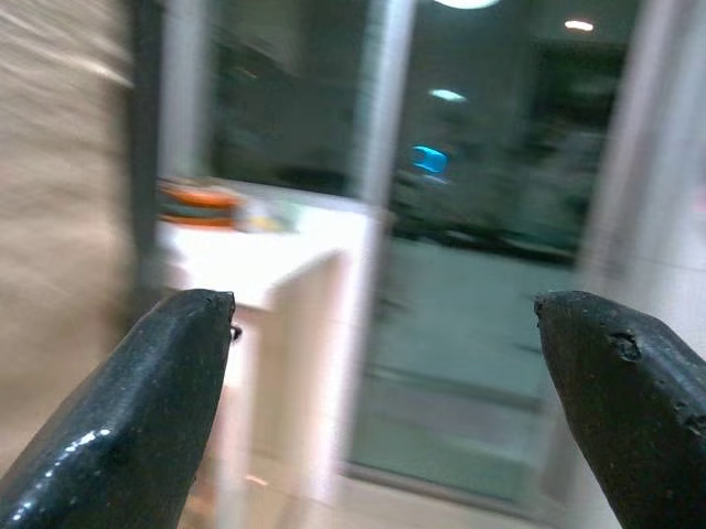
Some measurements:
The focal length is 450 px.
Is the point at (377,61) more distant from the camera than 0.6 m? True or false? true
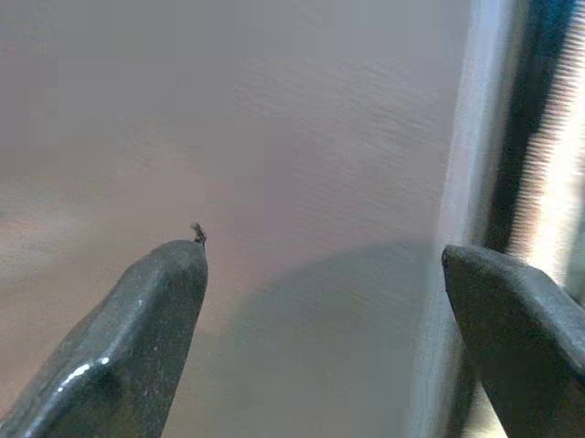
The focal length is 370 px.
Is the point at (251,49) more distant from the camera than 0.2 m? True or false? false
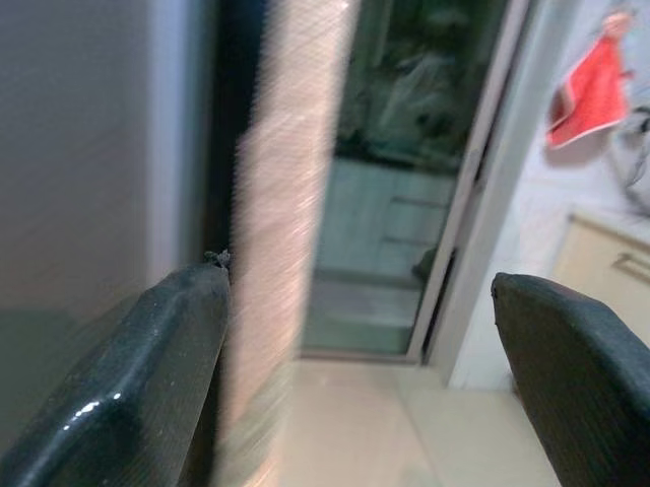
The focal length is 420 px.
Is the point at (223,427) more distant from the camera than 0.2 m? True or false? false
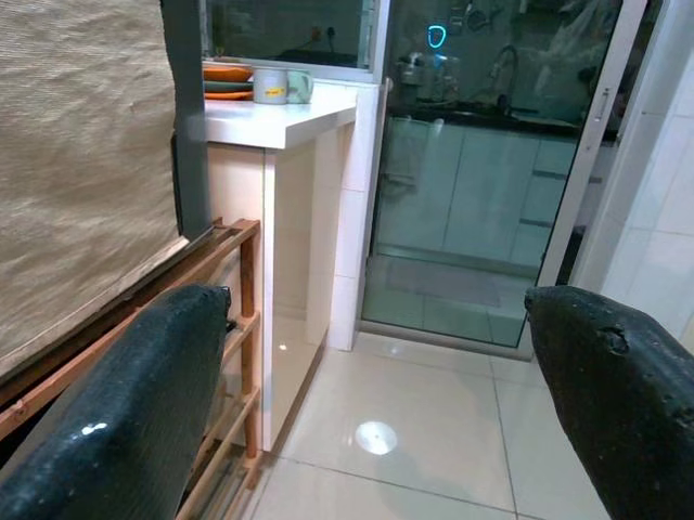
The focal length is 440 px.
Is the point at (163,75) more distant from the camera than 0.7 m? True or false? false
